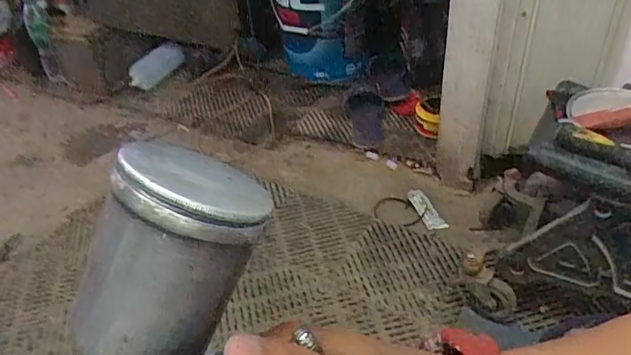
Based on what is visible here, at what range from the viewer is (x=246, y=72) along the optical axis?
63.87 inches

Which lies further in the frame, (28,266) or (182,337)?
(28,266)

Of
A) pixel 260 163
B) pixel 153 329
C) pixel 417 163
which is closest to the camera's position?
pixel 153 329

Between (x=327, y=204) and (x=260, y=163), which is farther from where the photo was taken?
(x=260, y=163)

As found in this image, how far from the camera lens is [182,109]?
147.8 cm

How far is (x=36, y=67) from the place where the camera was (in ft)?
5.22

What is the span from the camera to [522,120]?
1.03 m

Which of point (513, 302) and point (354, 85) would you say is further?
point (354, 85)

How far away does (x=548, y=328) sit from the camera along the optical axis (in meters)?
0.84

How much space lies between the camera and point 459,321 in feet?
2.87

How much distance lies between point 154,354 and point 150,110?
1.36 meters

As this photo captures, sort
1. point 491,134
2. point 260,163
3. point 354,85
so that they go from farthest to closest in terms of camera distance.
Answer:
point 354,85 > point 260,163 > point 491,134

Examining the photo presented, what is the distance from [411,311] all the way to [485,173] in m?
0.39

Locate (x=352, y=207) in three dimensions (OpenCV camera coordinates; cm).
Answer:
(8.2, 6.6, 112.3)

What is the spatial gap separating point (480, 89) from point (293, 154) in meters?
0.50

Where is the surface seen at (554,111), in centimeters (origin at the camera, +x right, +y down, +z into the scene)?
(35.3, -9.8, 75.6)

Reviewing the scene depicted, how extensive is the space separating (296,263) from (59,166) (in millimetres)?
729

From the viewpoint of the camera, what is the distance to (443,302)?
0.90 meters

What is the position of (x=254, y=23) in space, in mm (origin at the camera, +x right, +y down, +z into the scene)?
(-173, -432, 1441)

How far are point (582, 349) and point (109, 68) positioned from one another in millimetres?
1461

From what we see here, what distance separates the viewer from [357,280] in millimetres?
945

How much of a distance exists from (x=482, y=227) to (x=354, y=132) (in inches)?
19.01

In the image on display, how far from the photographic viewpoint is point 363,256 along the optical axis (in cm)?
99.7
